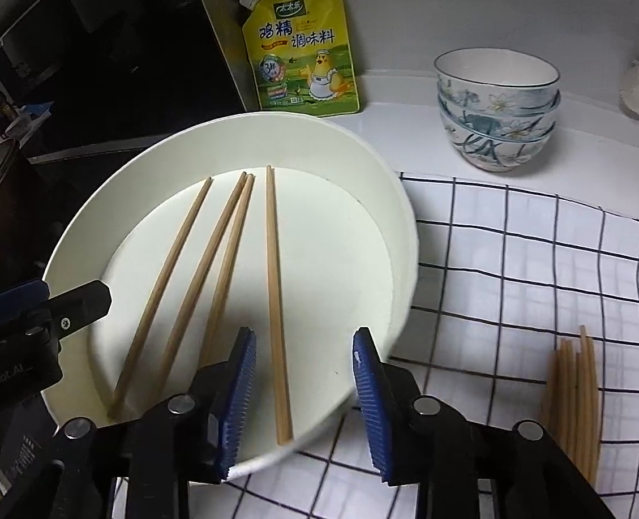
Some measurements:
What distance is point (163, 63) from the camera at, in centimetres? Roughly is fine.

Around 34 cm

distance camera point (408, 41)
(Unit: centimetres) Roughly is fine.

Around 33 cm

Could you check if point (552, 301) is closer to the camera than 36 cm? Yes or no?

Yes

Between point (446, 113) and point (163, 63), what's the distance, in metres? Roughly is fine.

Around 0.32 m

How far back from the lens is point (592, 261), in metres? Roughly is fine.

Around 0.23 m

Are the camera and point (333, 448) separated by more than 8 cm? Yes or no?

Yes

